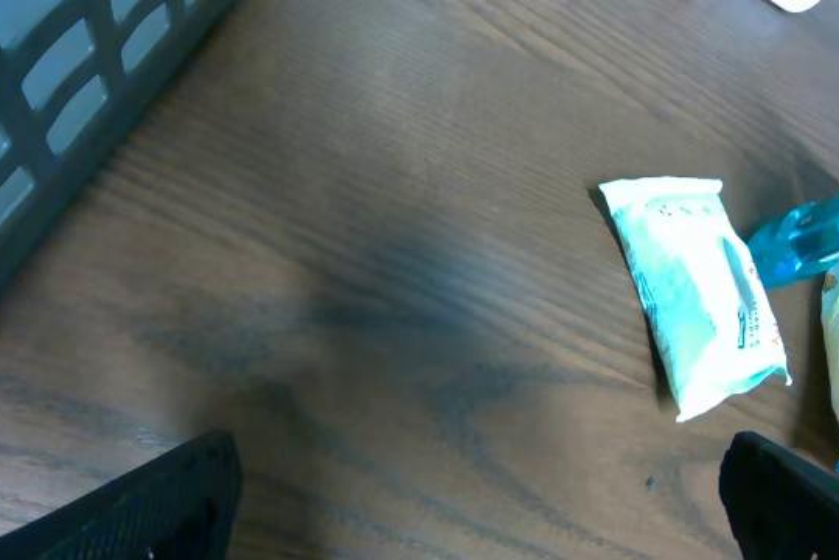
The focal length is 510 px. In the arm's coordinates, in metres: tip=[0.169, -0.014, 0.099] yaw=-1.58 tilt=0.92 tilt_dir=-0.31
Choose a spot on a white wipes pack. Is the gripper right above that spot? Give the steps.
White wipes pack: at (693, 271)
Where the gripper would land: (368, 476)
Error right in the image ≈ 0.138 m
Error up in the image ≈ 0.093 m
Image right, in the arm's axes = (cos(yaw), sin(yaw)) = (cos(-1.58), sin(-1.58)) = (-0.009, -1.000)
Image up, in the arm's axes = (-sin(yaw), cos(yaw)) = (1.000, -0.009)
Move = error right * image right + error up * image up = 0.138 * (-0.009, -1.000) + 0.093 * (1.000, -0.009) = (0.092, -0.139) m
Goal = tip + move = (0.169, -0.014) + (0.092, -0.139) = (0.261, -0.153) m
Length of the move = sqrt(0.092^2 + (-0.139)^2) = 0.167 m
Lined up (within 0.02 m)? 0.167 >= 0.02, so no
